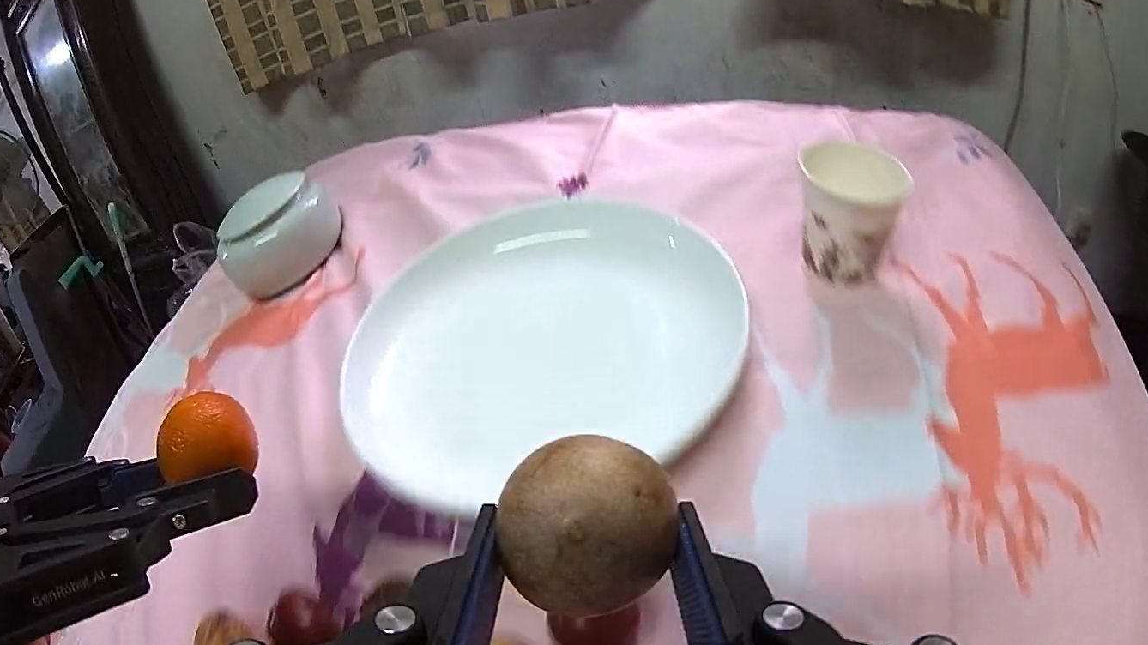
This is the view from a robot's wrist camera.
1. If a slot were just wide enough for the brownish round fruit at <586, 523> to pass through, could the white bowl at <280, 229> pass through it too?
No
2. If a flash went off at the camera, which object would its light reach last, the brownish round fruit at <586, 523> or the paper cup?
The paper cup
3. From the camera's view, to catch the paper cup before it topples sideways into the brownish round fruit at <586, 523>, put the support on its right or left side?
Left
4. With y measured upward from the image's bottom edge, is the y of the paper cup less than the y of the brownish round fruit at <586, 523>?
No
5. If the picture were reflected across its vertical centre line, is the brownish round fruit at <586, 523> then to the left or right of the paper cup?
Right
